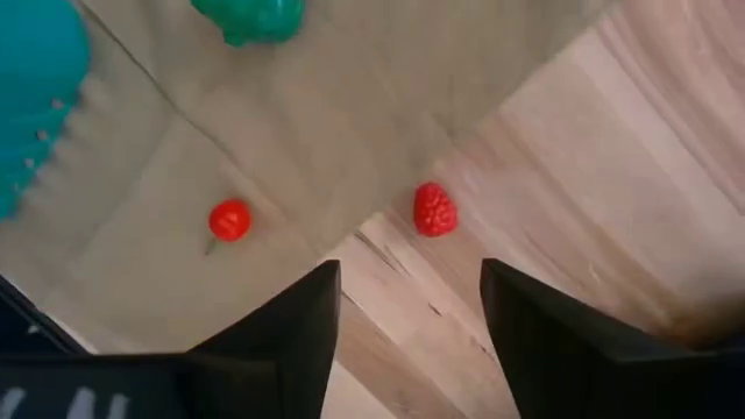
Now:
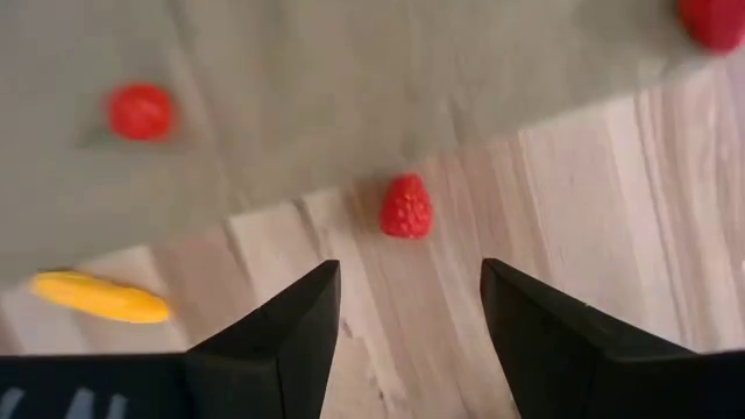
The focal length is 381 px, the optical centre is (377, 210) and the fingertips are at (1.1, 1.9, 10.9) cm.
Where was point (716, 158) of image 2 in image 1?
[710, 43]
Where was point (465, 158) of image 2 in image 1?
[464, 149]
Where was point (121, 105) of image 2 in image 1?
[217, 221]
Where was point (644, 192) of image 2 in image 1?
[645, 108]
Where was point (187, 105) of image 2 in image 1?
[255, 201]
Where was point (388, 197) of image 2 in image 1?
[415, 209]
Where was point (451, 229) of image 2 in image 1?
[478, 207]
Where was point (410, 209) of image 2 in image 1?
[433, 214]
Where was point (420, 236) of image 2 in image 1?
[452, 230]
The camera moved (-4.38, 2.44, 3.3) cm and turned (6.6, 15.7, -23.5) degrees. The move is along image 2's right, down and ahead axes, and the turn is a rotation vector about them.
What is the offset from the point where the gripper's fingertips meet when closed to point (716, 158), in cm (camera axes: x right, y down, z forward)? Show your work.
Match in image 1: (710, 43)
Lens distortion: small
Without the rotation = (710, 43) rotated by (-6.6, -15.7, 23.5) degrees = (577, 214)
Shift in x = 577 - 716 = -139 px
Pixels from centre = 577 - 377 = 200 px
Depth = (focal length * move right - pixels from centre * move ahead) / shift = (381 * (-4.38) - 200 * 3.3) / (-139) = (-1668.78 - 660) / (-139) = -2328.78 / (-139) = 16.8 cm
Right of the camera: about 15.2 cm
Down from the camera: about -2.3 cm
Offset = (right, down, depth) - fingertips = (15.2, -2.3, 16.8) - (1.1, 1.9, 10.9) = (14.1, -4.2, 5.9) cm
Between the fingers? no
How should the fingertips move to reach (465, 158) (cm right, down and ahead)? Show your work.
Match in image 1: (464, 149)
Lens distortion: small
Without the rotation = (464, 149) rotated by (-6.6, -15.7, 23.5) degrees = (368, 211)
Shift in x = 368 - 465 = -97 px
Pixels from centre = 368 - 377 = -9 px
Depth = (focal length * move right - pixels from centre * move ahead) / shift = (381 * (-4.38) - (-9) * 3.3) / (-97) = (-1668.78 - (-29.7)) / (-97) = -1639.08 / (-97) = 16.9 cm
Right of the camera = (x - centre x) * depth / focal length = (465 - 377) * 16.9 / 381 = 3.9 cm
Down from the camera = (y - centre y) * depth / focal length = (158 - 210) * 16.9 / 381 = -2.3 cm
Offset = (right, down, depth) - fingertips = (3.9, -2.3, 16.9) - (1.1, 1.9, 10.9) = (2.8, -4.2, 6.0) cm
Between the fingers? no
